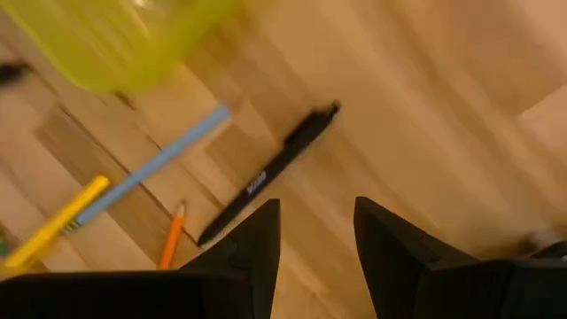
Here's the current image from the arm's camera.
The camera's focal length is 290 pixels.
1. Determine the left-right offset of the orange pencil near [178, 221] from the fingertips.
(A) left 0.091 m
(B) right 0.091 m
A
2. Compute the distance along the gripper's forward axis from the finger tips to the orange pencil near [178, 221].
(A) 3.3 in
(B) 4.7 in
A
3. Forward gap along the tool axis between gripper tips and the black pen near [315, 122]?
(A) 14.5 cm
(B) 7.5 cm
B
